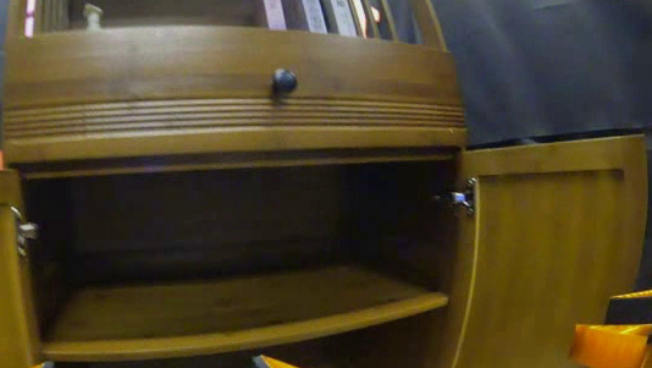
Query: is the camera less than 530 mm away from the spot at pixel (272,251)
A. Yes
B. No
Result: B
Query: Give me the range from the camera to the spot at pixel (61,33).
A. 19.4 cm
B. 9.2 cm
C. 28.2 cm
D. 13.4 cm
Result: C
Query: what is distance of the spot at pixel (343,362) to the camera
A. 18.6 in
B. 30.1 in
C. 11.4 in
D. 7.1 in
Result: B
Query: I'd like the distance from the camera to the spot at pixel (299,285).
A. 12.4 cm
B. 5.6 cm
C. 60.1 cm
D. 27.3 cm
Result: C
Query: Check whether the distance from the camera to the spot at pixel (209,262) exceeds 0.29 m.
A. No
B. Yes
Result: B
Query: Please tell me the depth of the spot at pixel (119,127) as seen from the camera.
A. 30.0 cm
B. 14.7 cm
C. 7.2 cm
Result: A
